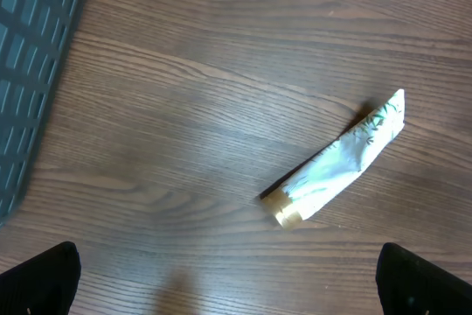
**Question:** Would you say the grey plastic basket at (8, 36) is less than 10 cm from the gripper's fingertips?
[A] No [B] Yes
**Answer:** [A] No

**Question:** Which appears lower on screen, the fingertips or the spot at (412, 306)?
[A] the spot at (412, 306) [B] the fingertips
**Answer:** [A] the spot at (412, 306)

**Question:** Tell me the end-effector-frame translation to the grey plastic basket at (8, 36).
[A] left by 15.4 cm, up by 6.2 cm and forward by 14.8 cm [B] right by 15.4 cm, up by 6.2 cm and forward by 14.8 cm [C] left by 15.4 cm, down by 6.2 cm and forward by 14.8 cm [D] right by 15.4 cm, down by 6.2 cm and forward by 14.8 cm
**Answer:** [A] left by 15.4 cm, up by 6.2 cm and forward by 14.8 cm

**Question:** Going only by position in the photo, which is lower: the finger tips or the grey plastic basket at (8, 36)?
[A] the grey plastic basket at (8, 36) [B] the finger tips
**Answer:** [B] the finger tips

